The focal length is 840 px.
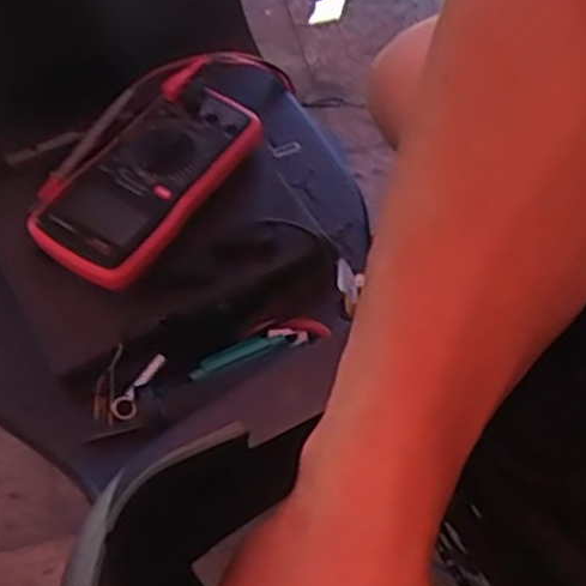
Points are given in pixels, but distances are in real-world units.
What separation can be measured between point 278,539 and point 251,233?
15.96 inches

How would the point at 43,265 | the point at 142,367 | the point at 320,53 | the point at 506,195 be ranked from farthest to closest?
the point at 320,53, the point at 43,265, the point at 142,367, the point at 506,195

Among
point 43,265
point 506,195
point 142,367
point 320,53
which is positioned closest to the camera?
point 506,195

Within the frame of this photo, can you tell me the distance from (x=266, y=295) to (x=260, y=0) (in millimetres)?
611

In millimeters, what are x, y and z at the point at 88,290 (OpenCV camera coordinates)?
(-148, -1, 619)

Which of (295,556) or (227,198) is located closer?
(295,556)

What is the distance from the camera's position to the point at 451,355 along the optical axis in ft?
0.739

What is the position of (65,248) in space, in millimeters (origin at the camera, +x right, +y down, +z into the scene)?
(-159, -31, 600)

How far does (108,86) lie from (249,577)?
78.1 centimetres

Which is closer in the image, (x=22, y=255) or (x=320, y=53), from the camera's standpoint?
(x=22, y=255)

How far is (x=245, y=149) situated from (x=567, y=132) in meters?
0.454

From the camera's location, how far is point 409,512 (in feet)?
0.748

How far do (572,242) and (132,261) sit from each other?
41.4 centimetres

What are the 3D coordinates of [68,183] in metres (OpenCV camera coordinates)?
(-0.164, -0.079, 0.632)

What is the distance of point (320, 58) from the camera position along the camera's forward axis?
107.9 centimetres

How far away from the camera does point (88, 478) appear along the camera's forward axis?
57.1 cm

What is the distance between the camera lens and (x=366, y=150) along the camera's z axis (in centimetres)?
104.9

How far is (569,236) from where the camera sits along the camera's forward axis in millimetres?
228

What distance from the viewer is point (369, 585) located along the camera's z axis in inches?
8.87

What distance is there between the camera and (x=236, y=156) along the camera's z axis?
2.132 ft

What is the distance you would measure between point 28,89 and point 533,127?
30.95 inches

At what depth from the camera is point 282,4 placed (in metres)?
1.130
